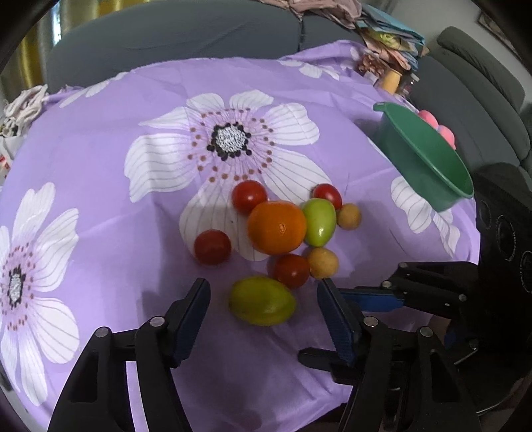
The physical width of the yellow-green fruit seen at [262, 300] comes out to 0.045 m.
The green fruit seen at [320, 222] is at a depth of 0.161 m.
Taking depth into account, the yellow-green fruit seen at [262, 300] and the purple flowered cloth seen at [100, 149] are 0.249 m apart.
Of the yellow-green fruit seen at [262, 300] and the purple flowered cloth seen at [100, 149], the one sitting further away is the purple flowered cloth.
